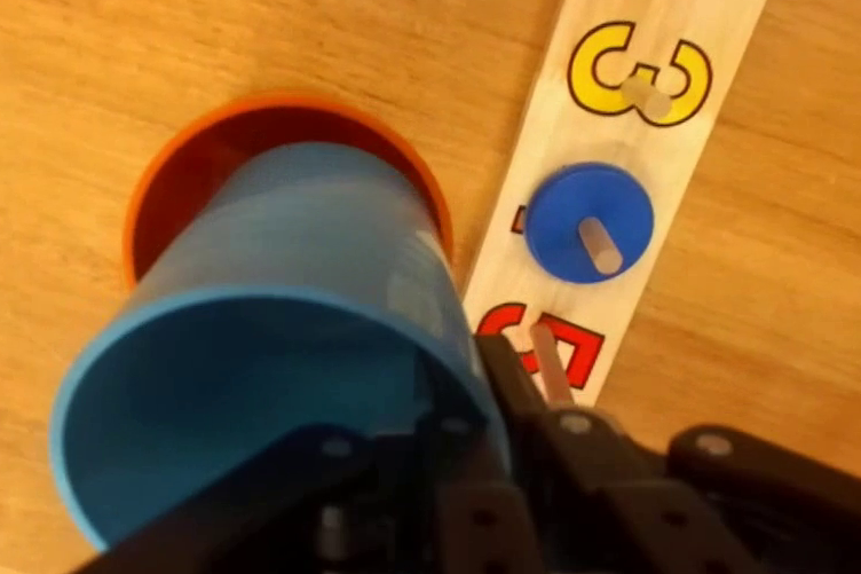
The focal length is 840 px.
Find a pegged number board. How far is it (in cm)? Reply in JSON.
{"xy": [614, 143], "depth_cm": 25.7}
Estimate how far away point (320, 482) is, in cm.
11.1
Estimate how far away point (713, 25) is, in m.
0.243
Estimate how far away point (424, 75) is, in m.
0.265
